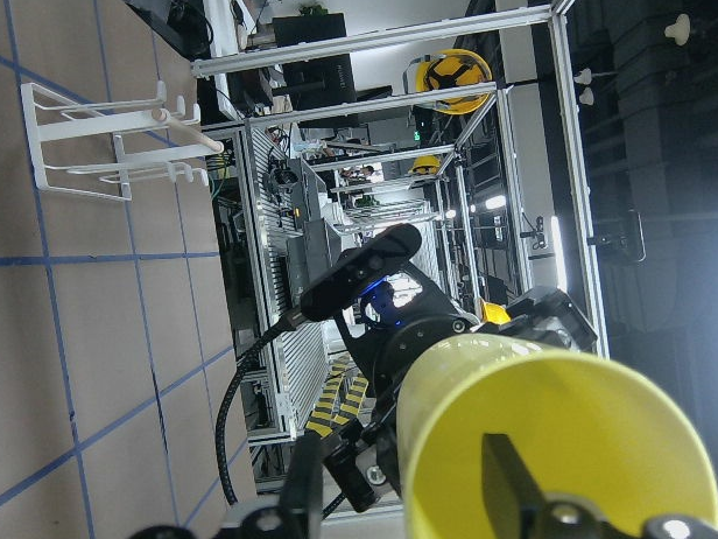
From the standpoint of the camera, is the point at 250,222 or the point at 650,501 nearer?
the point at 650,501

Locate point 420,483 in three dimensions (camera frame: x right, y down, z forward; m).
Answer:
(0.022, 0.077, 0.193)

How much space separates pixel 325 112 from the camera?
75.13 inches

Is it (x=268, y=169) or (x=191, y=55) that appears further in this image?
(x=268, y=169)

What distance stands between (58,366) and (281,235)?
154.7 centimetres

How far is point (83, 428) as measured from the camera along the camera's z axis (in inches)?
27.57

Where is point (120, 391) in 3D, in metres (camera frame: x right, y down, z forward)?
(-0.355, 0.182, 0.807)

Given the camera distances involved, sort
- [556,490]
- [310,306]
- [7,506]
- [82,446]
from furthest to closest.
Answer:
[82,446] → [7,506] → [310,306] → [556,490]

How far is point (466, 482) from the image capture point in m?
0.198

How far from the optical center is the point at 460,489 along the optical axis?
0.197 metres

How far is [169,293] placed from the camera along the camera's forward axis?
1.034 meters

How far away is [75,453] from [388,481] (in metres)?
0.614

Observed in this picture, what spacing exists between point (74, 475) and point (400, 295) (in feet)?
1.844

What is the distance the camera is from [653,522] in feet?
0.348

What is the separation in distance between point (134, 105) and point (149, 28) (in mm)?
510

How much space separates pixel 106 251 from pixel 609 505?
0.796 m

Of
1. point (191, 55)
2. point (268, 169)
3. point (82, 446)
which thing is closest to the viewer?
point (82, 446)

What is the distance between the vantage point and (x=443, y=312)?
0.313 m

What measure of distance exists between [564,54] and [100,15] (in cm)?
99.1

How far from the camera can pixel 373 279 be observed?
330mm

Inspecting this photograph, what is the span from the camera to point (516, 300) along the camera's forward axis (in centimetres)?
28.2

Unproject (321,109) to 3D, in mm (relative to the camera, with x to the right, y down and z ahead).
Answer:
(-134, -567, 1913)

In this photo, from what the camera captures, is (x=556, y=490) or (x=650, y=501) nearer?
(x=650, y=501)
